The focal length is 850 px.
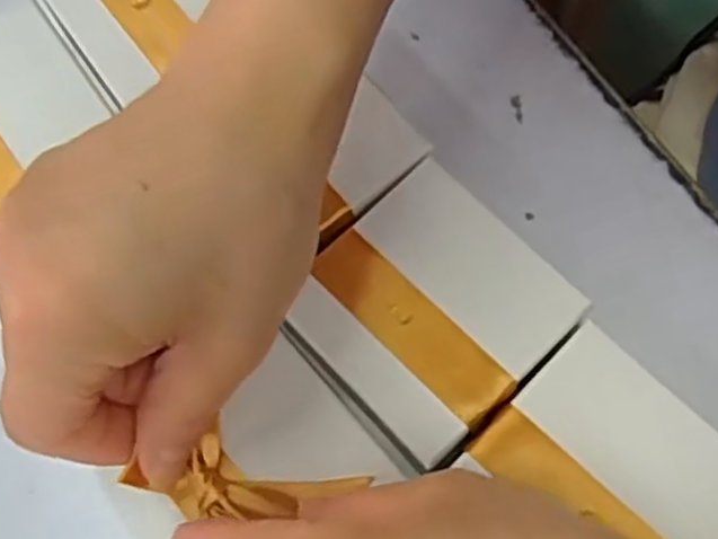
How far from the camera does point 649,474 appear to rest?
0.241m

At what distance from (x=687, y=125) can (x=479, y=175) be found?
0.446 feet

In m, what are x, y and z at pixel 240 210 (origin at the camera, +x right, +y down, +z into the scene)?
(-0.027, -0.013, 0.192)

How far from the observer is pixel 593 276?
28.7 cm

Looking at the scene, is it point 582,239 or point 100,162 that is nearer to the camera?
point 100,162

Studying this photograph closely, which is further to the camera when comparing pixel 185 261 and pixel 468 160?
pixel 468 160

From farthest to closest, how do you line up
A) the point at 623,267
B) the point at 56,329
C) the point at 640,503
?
the point at 623,267, the point at 640,503, the point at 56,329

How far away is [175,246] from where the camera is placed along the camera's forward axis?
7.28 inches

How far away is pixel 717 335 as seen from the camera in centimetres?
27.8

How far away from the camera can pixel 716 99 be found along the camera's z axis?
0.383 meters

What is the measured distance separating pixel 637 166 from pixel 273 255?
0.156 m

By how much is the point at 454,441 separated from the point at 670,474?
6.1 cm

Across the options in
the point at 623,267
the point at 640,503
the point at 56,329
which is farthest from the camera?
the point at 623,267

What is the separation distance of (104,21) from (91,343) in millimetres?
148

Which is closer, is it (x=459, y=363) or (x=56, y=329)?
(x=56, y=329)

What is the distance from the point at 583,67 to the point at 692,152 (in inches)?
3.46

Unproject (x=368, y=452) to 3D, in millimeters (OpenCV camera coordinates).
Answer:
(3, 53, 246)

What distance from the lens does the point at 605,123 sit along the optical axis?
30.4 cm

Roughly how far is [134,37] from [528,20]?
0.466 ft

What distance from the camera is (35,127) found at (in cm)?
27.6

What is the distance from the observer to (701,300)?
0.282 m

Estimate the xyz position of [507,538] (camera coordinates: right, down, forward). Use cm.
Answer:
(3.0, 5.4, 17.2)

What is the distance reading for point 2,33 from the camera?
0.959 feet
